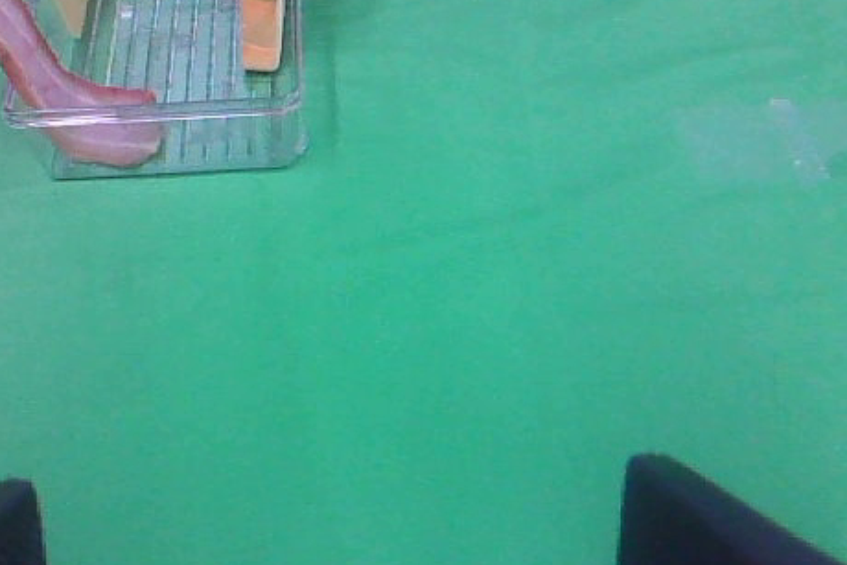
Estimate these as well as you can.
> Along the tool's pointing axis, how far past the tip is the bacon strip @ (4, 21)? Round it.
About 12 in
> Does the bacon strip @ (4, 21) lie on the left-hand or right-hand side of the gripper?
Left
